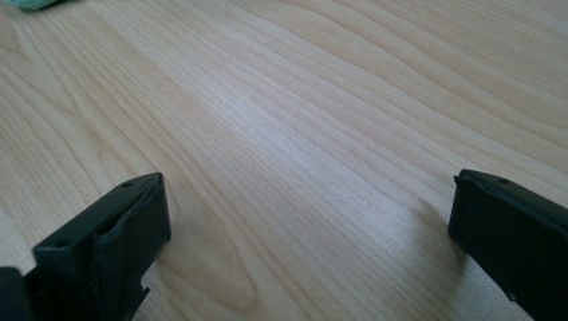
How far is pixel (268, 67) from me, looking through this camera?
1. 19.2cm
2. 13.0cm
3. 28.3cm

2. 13.0cm

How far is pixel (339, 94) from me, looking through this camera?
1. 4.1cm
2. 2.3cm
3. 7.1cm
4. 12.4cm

4. 12.4cm

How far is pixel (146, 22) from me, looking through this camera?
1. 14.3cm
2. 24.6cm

1. 14.3cm

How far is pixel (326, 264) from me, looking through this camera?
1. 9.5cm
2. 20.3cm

1. 9.5cm

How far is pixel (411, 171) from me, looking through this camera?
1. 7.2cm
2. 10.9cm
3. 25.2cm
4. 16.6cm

2. 10.9cm

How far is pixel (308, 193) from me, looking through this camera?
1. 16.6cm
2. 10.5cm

2. 10.5cm

